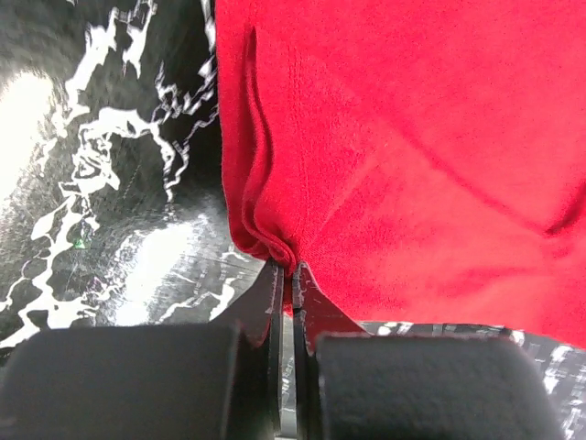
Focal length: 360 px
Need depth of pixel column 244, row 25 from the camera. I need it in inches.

Around 7.8 in

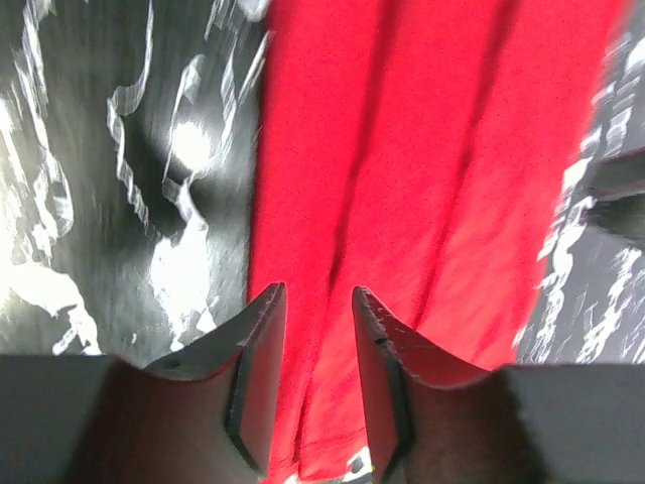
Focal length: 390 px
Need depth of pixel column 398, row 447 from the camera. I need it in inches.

Around 2.5 in

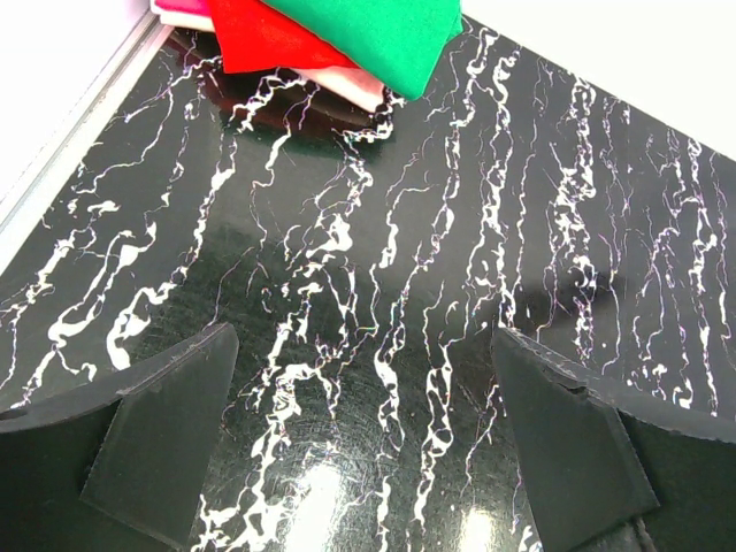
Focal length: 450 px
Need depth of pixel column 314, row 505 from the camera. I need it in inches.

Around 14.0 in

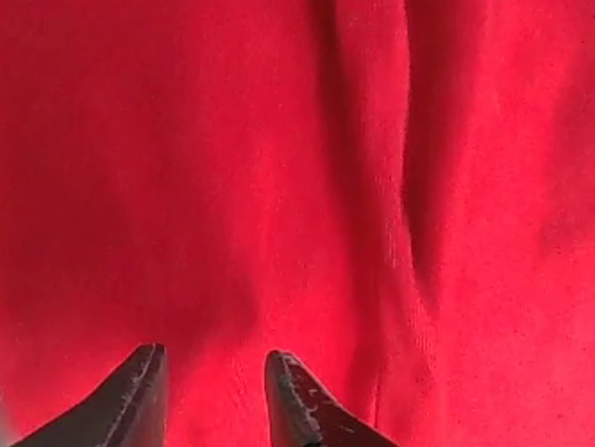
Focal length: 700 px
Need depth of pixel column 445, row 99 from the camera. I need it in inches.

Around 6.2 in

